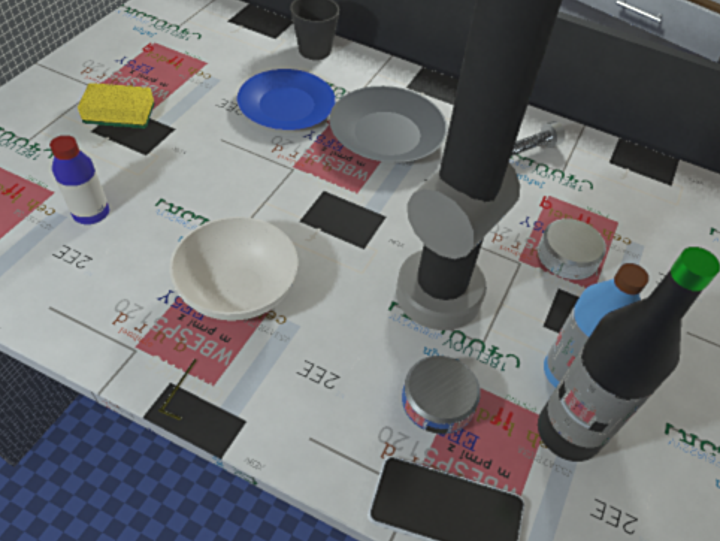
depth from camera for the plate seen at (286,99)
approximately 103.8 cm
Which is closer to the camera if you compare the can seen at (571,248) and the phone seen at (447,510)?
the phone
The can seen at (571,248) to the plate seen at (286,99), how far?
approximately 51.0 cm
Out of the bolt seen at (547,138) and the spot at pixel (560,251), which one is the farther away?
the bolt seen at (547,138)
